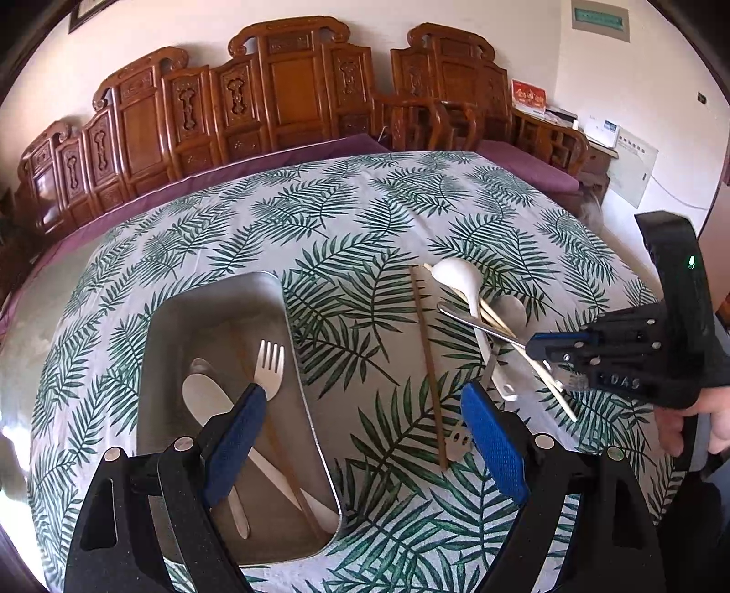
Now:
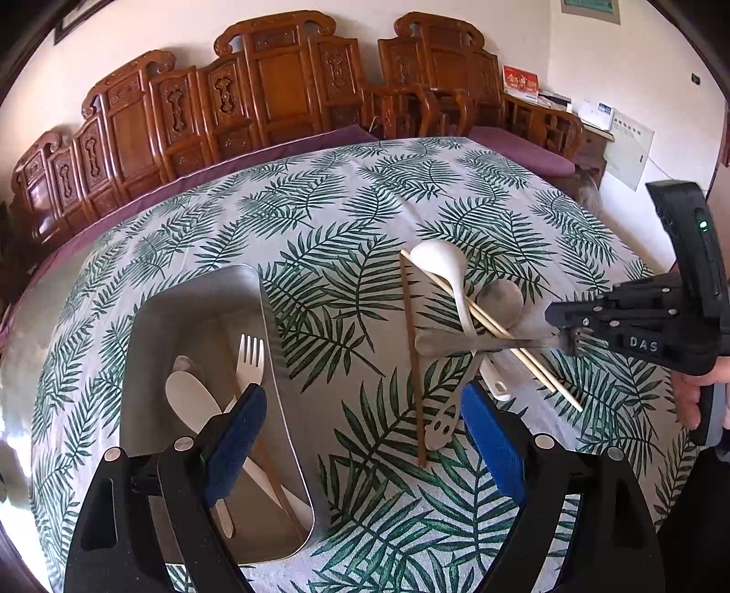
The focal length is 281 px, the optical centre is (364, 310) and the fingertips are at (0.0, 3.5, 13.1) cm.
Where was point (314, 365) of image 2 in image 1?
[331, 373]
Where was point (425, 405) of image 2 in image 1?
[442, 415]
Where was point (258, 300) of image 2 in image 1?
[280, 308]
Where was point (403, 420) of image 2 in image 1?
[416, 427]
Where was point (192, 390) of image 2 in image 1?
[211, 394]
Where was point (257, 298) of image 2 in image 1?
[277, 306]
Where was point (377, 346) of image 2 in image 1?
[391, 357]
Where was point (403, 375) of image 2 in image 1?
[416, 385]
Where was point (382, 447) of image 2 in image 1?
[396, 451]
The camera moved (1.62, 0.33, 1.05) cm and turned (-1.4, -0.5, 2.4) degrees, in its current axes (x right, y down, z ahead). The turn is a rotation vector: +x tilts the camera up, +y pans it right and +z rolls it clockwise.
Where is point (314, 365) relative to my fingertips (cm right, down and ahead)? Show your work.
Same point in image 1: (331, 373)
Lens distortion: small
With the camera's turn undone = (331, 373) rotated by (1.4, 0.5, -2.4) degrees = (336, 367)
Shift in x = 336 - 314 = 22 px
Pixels from centre = 336 - 364 = -28 px
Depth = (focal length * move right - pixels from centre * move ahead) / shift = (281 * 1.62 - (-28) * 1.05) / 22 = (455.22 - (-29.4)) / 22 = 484.62 / 22 = 22.0 cm
Right of the camera = (x - centre x) * depth / focal length = (314 - 364) * 22.0 / 281 = -3.9 cm
Down from the camera = (y - centre y) * depth / focal length = (365 - 310) * 22.0 / 281 = 4.3 cm
Offset = (right, down, depth) - fingertips = (-3.9, 4.3, 22.0) - (0.0, 3.5, 13.1) = (-3.9, 0.8, 8.9) cm
Would the fingertips close on that exact spot? no
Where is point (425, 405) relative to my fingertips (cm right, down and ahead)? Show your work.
Same point in image 1: (442, 415)
Lens distortion: too large to triangulate
Estimated depth ≈ 18.8 cm
Right of the camera ≈ 4.3 cm
Down from the camera ≈ 6.7 cm
Offset = (right, down, depth) - fingertips = (4.3, 6.7, 18.8) - (0.0, 3.5, 13.1) = (4.3, 3.2, 5.7) cm
Would the fingertips close on that exact spot? no
